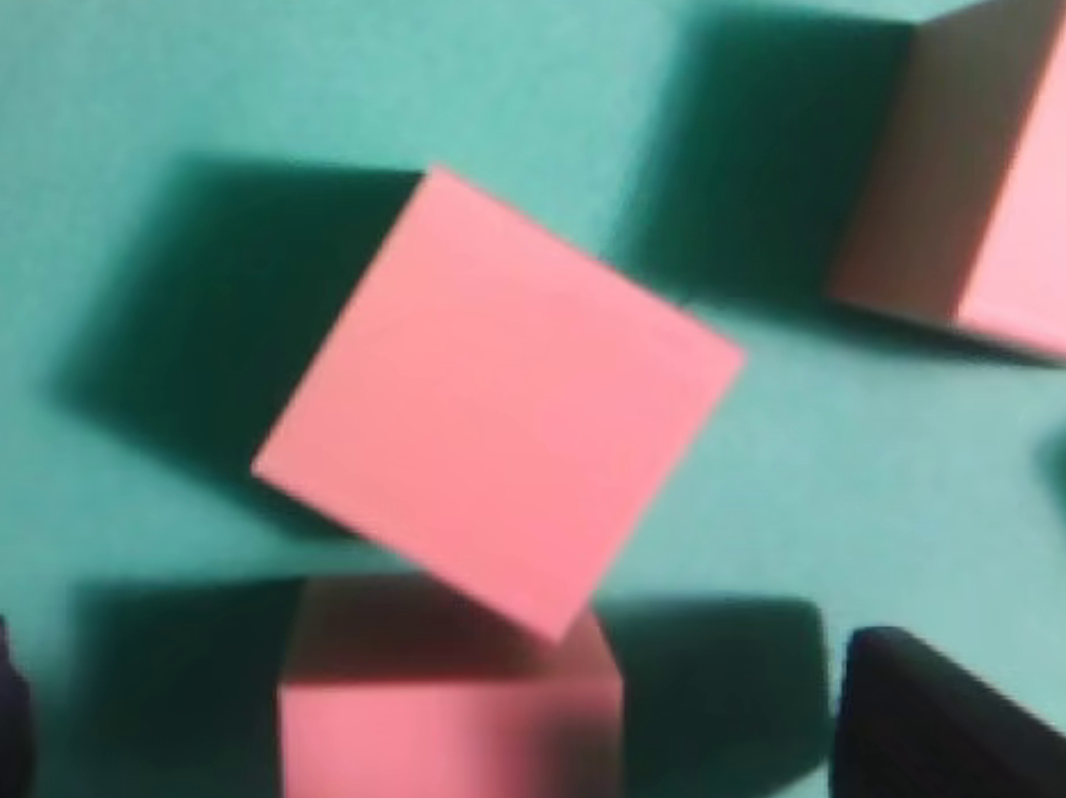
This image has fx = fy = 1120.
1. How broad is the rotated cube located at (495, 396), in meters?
I'd say 0.031 m.
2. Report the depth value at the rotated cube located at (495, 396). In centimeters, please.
The rotated cube located at (495, 396) sits about 9.5 cm away.
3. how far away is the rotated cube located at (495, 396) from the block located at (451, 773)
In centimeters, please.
Close to 3.4 cm.
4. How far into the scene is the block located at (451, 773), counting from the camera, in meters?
It's about 0.099 m away.
